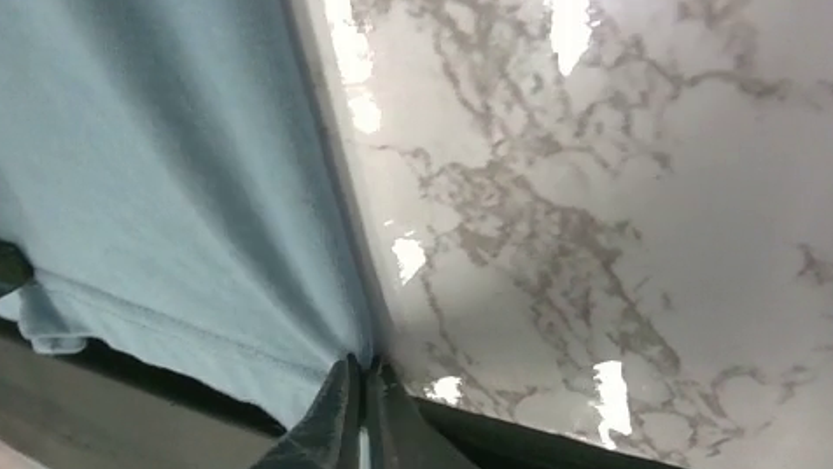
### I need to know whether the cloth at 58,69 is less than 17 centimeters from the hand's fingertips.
Yes.

